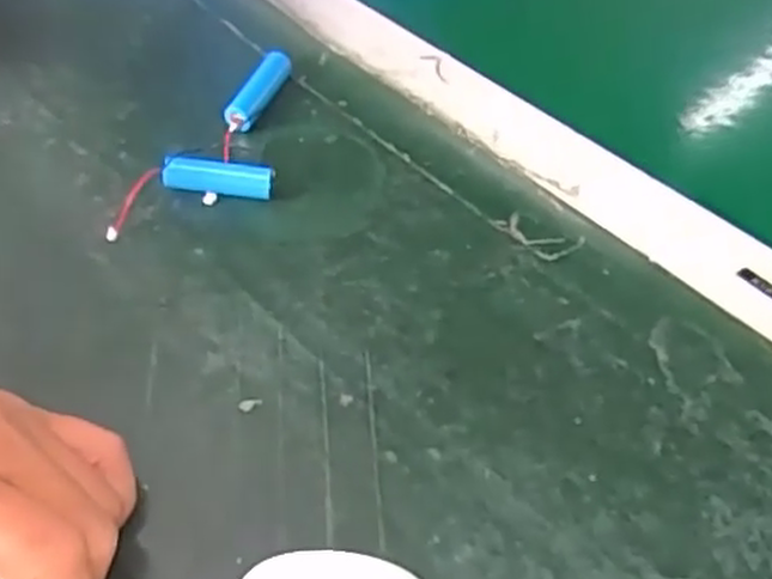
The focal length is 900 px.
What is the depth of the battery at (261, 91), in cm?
45.1
